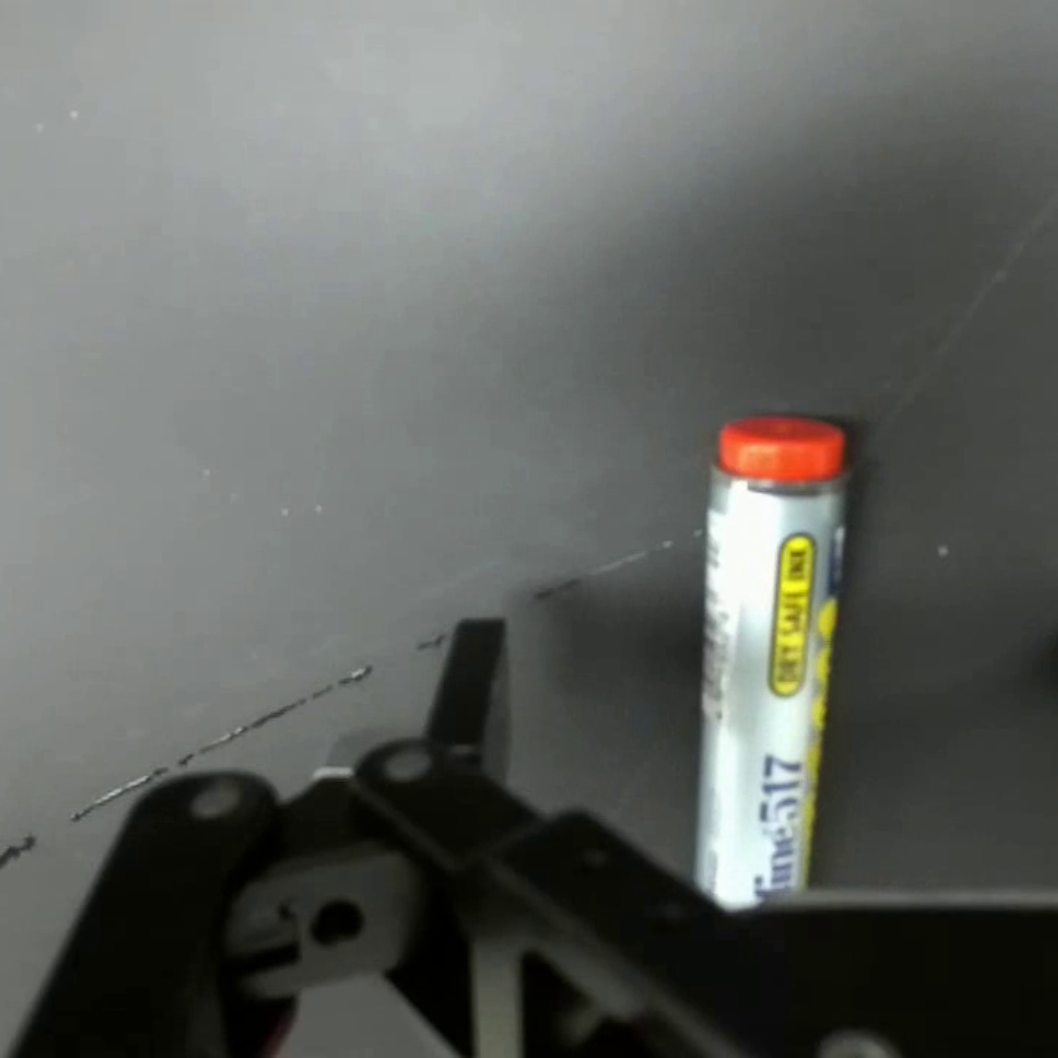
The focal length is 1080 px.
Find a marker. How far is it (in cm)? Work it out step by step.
Location: (776, 497)
Endpoints: (704, 659), (828, 665)
Size in pixels = √((828 − 704)² + (665 − 659)²) = 124 px
Real size ≈ 1.8 cm
Distance = focal length × real size ÷ size in pixels = 1080 × 1.8 ÷ 124 = 15.7 cm
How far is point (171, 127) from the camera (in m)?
0.160
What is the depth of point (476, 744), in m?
0.124
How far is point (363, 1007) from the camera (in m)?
0.210
